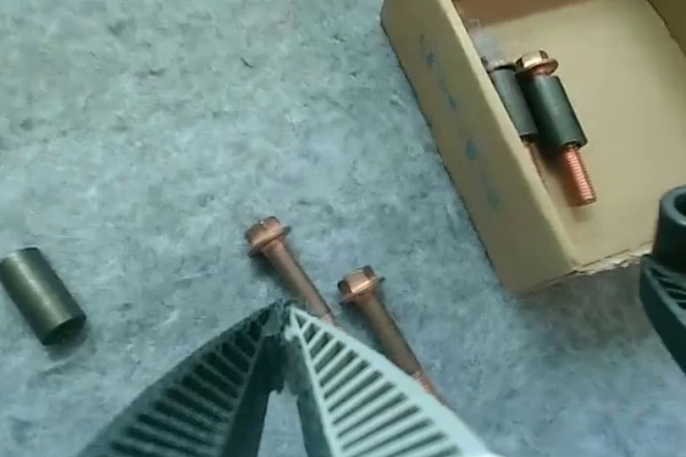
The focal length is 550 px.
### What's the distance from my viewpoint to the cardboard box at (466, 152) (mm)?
229 millimetres

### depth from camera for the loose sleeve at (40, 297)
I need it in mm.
200 millimetres

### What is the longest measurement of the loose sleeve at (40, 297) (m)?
0.04 metres

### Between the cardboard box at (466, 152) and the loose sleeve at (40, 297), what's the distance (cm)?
18 centimetres

